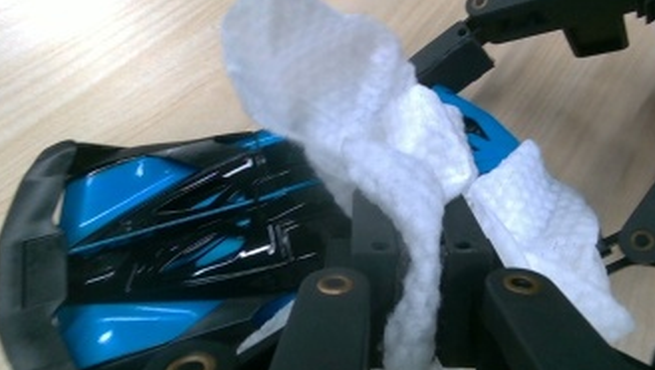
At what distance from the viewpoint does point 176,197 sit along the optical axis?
119 millimetres

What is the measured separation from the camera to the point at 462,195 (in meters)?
0.092

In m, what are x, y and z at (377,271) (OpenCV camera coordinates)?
(0.009, 0.015, 0.074)

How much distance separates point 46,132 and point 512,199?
162 mm

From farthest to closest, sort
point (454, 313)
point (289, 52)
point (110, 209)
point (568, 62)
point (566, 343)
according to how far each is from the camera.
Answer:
point (568, 62) → point (110, 209) → point (289, 52) → point (454, 313) → point (566, 343)

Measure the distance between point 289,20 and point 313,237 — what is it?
2.03 inches

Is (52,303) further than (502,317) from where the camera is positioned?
Yes

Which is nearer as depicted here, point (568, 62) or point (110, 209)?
point (110, 209)

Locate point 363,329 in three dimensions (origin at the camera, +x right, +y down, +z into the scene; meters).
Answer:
(0.005, 0.019, 0.058)

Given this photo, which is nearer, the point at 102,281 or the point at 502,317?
the point at 502,317

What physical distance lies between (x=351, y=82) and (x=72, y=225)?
0.265 ft

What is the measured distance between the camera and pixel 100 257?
11.2 cm

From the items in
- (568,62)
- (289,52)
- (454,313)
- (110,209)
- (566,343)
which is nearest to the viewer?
(566,343)

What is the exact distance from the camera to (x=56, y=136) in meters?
0.165

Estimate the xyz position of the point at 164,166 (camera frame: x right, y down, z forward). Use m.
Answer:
(-0.045, -0.005, 0.125)

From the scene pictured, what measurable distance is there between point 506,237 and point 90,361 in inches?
3.75

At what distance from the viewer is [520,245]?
92 mm

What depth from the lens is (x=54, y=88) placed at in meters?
0.175

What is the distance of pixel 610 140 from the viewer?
0.540 feet

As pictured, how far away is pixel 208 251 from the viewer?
0.111m

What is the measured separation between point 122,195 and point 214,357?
7.8 cm

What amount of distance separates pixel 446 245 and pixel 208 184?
71 mm

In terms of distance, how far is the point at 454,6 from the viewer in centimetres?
20.1
